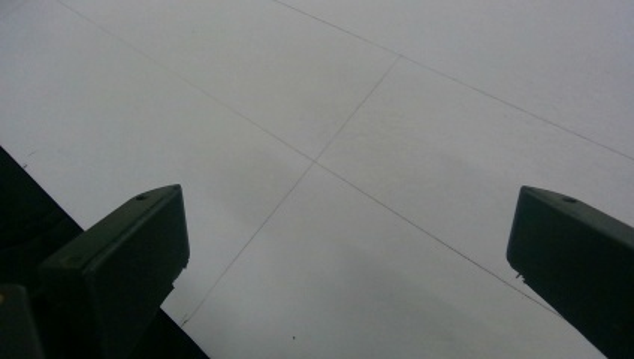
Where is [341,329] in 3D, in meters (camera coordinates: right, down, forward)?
(0.012, 0.069, 0.148)

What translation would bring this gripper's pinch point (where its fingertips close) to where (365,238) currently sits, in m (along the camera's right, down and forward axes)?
(0.016, 0.021, 0.051)

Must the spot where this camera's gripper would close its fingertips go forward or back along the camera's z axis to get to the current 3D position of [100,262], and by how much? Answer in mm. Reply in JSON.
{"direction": "back", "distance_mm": 53}

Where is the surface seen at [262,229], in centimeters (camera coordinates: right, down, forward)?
(-2.8, 2.6, 17.2)

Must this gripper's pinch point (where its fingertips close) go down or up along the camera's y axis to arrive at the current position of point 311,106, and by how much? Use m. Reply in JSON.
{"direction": "up", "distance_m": 0.053}

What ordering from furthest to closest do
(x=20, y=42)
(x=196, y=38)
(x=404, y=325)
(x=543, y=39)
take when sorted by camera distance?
1. (x=20, y=42)
2. (x=196, y=38)
3. (x=543, y=39)
4. (x=404, y=325)

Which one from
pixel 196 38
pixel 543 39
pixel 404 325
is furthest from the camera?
pixel 196 38

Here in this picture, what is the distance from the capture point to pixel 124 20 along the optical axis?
25.6cm

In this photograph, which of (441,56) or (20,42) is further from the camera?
(20,42)

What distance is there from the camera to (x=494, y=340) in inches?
5.47

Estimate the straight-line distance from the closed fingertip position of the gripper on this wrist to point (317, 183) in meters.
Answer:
0.068

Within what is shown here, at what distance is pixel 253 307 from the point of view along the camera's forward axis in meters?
0.157

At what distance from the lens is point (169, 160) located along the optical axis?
0.198 m

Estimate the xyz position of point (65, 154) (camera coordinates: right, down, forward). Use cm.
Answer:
(-16.3, -1.7, 21.0)

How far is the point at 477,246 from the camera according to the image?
6.12 inches

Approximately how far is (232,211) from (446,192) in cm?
11.5

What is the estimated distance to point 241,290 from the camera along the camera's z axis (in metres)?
0.161

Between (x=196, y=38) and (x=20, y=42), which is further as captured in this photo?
(x=20, y=42)

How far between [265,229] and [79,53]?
0.695ft

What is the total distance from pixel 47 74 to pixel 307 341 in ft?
0.880

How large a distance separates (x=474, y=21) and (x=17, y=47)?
34.6 cm

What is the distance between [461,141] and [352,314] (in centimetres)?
10.9

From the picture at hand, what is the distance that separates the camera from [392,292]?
152 millimetres

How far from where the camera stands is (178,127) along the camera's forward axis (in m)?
0.207

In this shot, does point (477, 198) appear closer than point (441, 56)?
Yes

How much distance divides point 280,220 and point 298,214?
0.010 m

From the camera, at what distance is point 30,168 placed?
0.683ft
